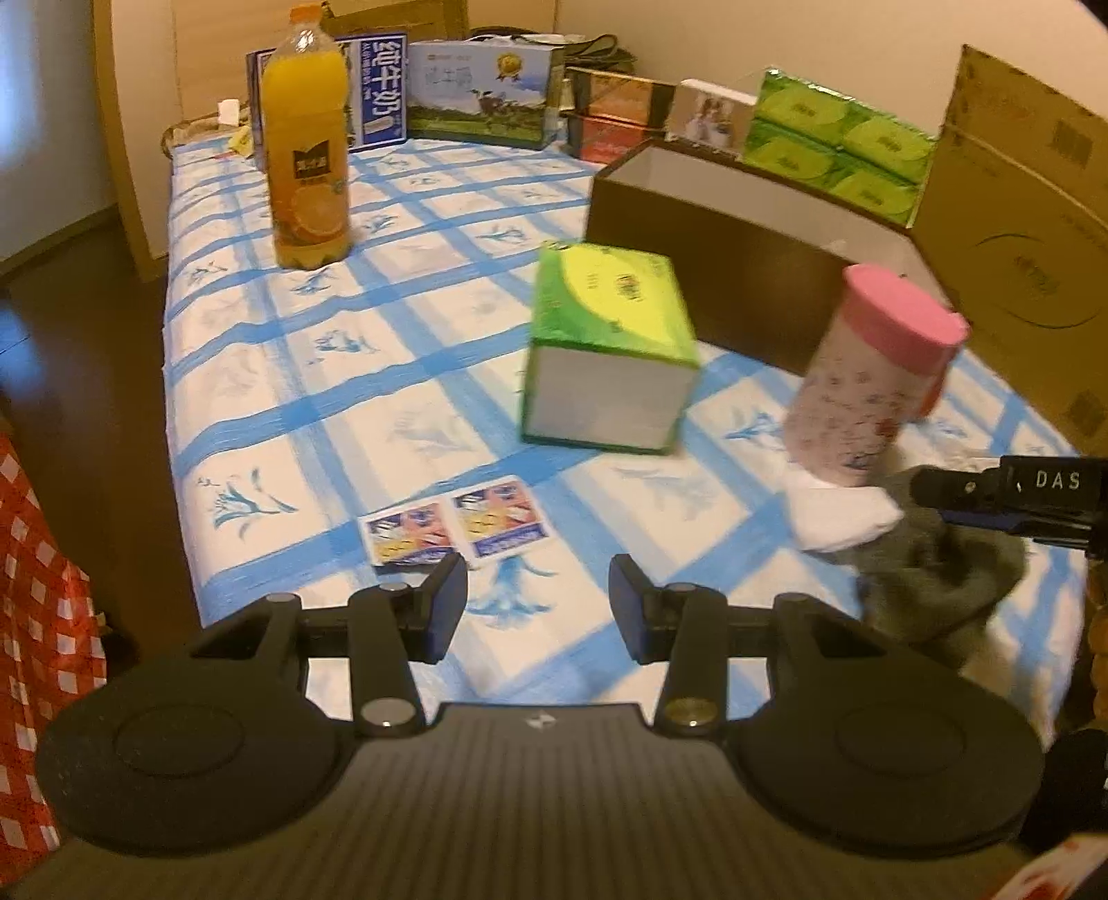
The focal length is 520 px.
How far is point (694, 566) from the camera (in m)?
0.27
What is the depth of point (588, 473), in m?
0.32
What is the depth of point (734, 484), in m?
0.32
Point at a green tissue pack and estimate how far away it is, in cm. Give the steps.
Position in the image: (610, 347)
Opposite edges: (529, 339), (700, 360)
Size in the image = sqrt((700 - 529)**2 + (360 - 339)**2) = 172 px
Actual size ~ 9.6 cm
Distance = focal length * actual size / size in the image = 520 * 9.6 / 172 = 29.0 cm
